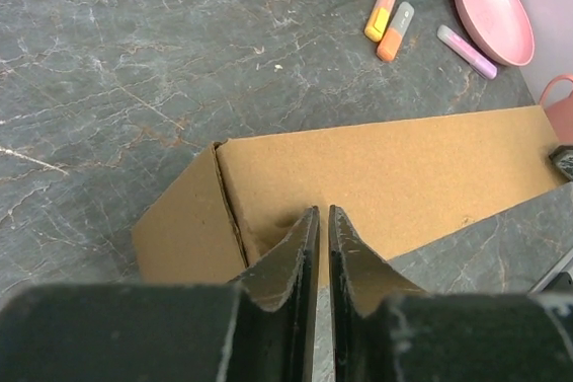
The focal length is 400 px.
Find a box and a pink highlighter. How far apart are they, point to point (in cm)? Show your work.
Box: at (414, 180), depth ≈ 18.9 cm
Pink highlighter: at (447, 36), depth ≈ 57.4 cm
Offset across the image ≈ 23.7 cm
Depth offset = 57.4 - 18.9 = 38.5 cm
Total distance = sqrt(offset across the image^2 + depth offset^2) = sqrt(23.7^2 + 38.5^2) = 45.2 cm
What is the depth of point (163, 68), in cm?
32.9
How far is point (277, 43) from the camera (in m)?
0.406
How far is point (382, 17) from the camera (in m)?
0.488
